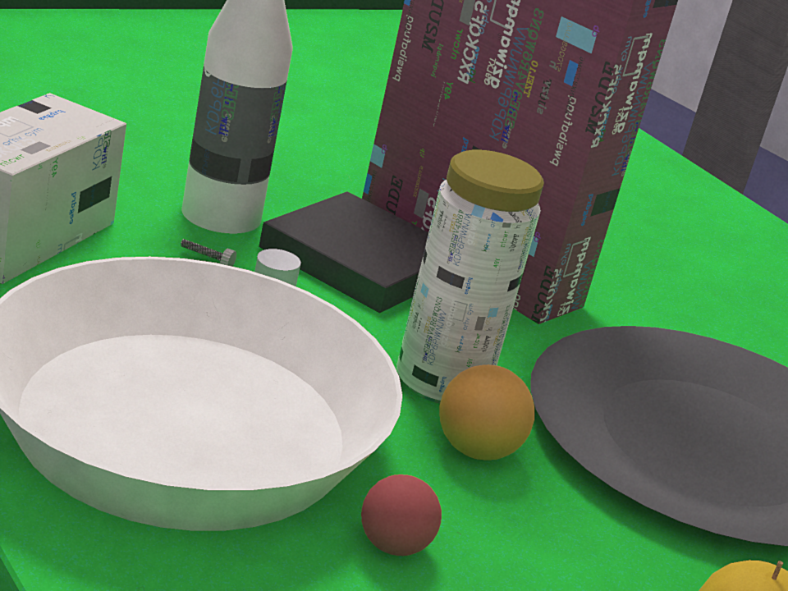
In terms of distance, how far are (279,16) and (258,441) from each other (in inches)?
12.78

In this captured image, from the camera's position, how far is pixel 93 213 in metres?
1.01

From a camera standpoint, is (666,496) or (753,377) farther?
(753,377)

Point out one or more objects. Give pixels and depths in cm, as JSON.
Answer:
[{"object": "cap", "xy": [278, 265], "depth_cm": 100.0}, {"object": "bolt", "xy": [222, 258], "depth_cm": 101.3}]

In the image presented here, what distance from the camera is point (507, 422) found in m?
0.85

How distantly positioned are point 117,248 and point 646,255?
43.4 cm

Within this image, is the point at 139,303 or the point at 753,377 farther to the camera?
the point at 753,377

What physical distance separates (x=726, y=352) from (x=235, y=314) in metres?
0.35

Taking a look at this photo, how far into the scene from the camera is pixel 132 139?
1181mm

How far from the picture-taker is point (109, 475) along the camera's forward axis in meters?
0.72

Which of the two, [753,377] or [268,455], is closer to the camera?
[268,455]

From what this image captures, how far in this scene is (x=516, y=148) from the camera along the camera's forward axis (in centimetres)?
102.4

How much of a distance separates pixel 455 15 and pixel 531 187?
223mm

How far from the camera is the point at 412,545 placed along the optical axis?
30.02 inches

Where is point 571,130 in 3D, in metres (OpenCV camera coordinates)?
(0.120, -0.111, 0.988)

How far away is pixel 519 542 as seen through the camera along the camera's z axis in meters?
0.81

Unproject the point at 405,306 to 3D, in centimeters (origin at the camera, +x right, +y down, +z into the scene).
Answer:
(0.8, 0.8, 102.8)

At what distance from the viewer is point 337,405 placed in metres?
0.88
